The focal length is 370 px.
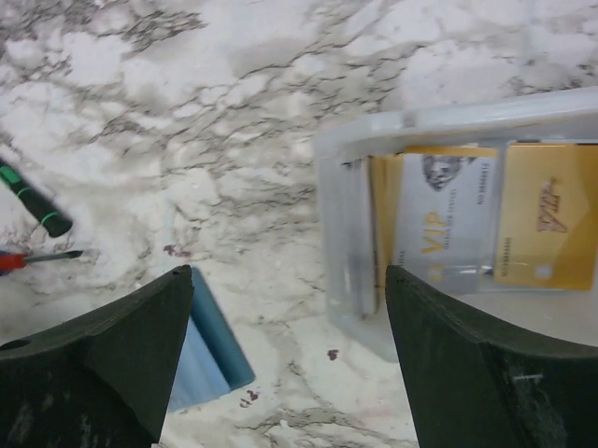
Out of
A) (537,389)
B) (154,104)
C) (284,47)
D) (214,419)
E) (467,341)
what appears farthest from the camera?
(214,419)

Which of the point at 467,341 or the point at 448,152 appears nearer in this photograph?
the point at 467,341

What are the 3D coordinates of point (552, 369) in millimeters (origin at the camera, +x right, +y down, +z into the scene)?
(34, 19, 49)

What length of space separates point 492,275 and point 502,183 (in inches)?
2.29

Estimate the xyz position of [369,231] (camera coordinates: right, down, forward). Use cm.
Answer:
(3.6, 0.3, 19.5)

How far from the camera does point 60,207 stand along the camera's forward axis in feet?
1.035

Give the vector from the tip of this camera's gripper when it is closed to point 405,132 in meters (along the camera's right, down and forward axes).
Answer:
(0.052, -0.061, 0.013)

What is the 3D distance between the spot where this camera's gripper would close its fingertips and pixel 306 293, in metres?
0.125

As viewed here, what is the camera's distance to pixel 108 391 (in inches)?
3.36

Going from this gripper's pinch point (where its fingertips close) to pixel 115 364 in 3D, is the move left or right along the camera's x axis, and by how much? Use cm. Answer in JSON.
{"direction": "left", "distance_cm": 4.0}

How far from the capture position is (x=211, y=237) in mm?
283

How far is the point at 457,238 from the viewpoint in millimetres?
229

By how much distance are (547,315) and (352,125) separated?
0.176 m

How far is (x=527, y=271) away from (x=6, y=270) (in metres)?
0.414

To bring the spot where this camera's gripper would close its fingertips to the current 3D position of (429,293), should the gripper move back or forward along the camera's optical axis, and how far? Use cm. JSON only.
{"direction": "back", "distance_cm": 4.0}

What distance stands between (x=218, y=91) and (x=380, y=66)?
0.377ft

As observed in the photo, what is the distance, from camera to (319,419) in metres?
0.285

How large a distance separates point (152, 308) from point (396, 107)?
192 mm

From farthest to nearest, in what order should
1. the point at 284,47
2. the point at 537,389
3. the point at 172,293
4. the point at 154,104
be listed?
the point at 154,104
the point at 284,47
the point at 172,293
the point at 537,389

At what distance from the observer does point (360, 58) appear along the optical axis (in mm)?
235

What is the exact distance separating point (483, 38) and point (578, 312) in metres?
0.178

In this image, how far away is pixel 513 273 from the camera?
0.225 metres

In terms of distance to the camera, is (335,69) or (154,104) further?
(154,104)

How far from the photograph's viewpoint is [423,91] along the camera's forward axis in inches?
9.01

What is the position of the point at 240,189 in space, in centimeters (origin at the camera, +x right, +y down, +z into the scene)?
(-4.5, -2.7, 27.1)

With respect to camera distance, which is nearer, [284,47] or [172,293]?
[172,293]

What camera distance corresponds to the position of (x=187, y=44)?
0.864 ft
